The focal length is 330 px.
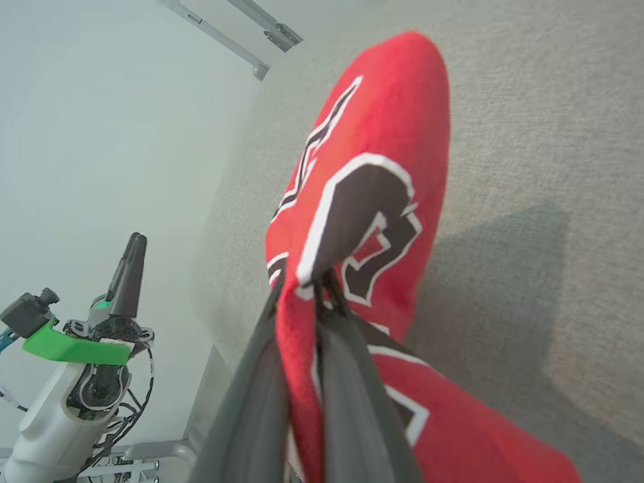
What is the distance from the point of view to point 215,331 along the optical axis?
411mm

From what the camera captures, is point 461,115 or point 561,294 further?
point 461,115

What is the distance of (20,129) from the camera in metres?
0.59

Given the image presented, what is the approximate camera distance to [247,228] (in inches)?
16.74

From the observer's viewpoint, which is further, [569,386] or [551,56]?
[551,56]

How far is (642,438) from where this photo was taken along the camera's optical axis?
14.0 centimetres

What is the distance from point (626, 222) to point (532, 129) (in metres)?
0.08

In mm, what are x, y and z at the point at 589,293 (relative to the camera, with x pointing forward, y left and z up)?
(167, -129, -25)

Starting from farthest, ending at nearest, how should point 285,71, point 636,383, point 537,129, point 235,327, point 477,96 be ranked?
point 285,71, point 235,327, point 477,96, point 537,129, point 636,383

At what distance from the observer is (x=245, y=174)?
0.48m

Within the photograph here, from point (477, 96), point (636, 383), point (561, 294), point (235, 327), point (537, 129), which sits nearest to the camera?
point (636, 383)

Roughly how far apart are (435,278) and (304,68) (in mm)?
371

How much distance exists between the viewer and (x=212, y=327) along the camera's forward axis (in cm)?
41.9

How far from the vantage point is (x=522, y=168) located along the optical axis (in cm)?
20.7

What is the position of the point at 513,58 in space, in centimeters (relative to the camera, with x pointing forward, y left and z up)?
(23.7, -13.4, 12.8)

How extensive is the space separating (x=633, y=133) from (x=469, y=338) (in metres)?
0.14

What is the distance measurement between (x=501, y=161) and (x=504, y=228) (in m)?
0.05

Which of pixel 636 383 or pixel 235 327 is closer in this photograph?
pixel 636 383

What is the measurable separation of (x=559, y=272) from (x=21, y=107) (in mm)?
865

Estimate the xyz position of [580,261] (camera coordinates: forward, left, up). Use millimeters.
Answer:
(173, -129, -10)

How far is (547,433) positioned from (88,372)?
1.277ft

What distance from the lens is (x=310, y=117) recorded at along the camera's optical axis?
39.8cm

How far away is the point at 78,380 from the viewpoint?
31.7 cm
